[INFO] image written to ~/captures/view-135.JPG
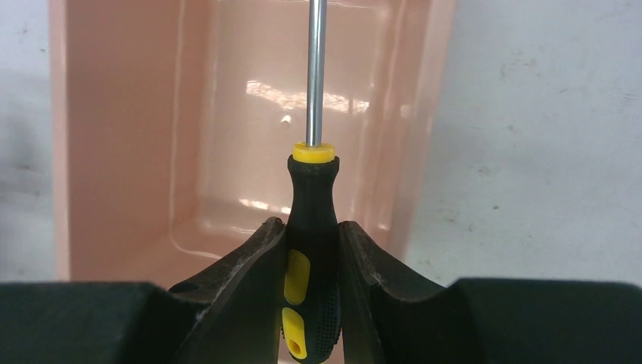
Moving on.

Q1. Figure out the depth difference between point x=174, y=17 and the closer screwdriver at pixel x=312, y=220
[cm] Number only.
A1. 13.8

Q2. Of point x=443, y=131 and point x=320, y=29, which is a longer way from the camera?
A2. point x=443, y=131

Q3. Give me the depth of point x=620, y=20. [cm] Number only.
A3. 26.4

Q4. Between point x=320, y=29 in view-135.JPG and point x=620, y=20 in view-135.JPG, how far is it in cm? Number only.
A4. 29.3

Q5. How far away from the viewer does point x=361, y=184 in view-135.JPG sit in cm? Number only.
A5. 31.6

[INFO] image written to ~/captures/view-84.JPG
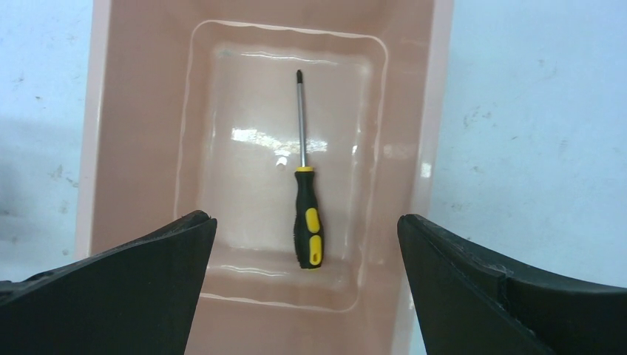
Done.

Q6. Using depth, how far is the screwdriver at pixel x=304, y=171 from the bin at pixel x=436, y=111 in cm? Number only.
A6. 15.5

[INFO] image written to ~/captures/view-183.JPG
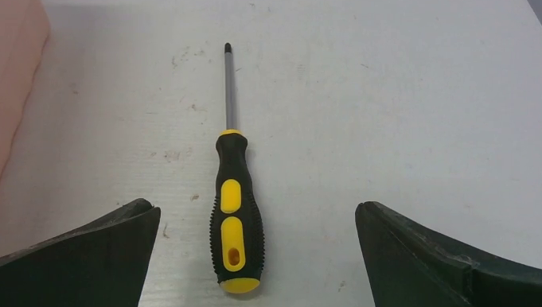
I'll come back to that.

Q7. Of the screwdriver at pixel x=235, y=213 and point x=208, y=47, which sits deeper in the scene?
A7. point x=208, y=47

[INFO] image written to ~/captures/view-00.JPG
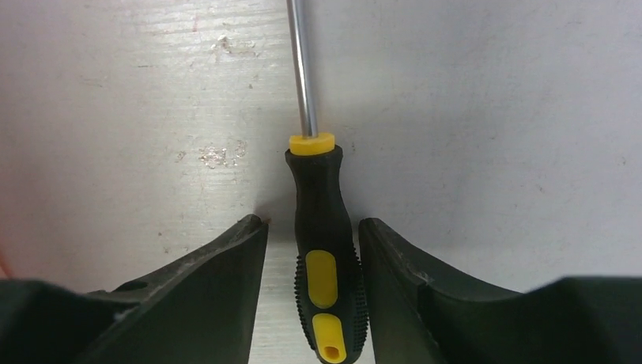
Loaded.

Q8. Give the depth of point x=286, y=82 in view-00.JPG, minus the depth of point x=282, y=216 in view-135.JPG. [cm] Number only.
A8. -20.6

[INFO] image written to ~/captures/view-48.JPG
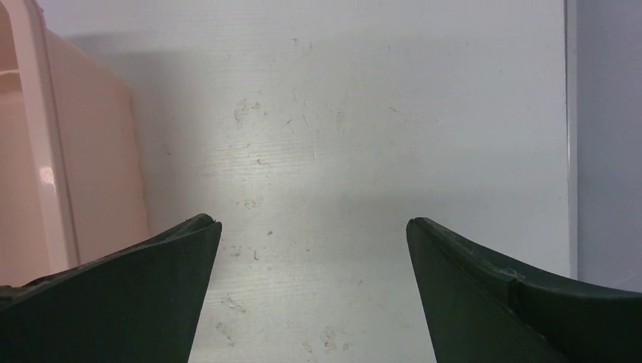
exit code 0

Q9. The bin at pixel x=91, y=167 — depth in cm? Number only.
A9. 23.5

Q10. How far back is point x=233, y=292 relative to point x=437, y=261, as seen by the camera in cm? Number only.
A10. 22.3

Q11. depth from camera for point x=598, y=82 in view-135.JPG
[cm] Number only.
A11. 27.4

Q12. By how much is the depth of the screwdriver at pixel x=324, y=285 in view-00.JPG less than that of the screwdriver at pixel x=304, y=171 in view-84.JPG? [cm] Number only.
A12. 18.6

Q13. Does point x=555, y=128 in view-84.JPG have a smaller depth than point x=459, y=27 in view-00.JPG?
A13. No

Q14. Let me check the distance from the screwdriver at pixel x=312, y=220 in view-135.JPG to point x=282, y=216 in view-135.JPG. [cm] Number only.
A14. 21.1

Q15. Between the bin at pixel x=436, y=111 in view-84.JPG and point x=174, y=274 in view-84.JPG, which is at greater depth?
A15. bin at pixel x=436, y=111 in view-84.JPG

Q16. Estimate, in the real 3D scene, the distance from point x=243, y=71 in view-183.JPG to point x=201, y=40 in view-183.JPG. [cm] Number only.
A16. 4.9

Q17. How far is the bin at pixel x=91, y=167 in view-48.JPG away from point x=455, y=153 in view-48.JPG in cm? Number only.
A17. 32.1

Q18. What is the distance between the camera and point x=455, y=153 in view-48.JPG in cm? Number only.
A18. 33.5

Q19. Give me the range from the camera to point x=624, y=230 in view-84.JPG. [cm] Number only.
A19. 33.3

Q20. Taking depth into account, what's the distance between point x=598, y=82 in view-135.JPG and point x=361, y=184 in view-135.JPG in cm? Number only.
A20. 21.8

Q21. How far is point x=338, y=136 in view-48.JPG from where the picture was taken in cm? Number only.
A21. 33.3

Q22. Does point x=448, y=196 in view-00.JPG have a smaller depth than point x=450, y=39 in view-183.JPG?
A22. Yes

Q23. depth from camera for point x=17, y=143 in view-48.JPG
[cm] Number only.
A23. 32.9

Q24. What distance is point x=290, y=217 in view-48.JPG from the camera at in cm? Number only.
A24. 33.6

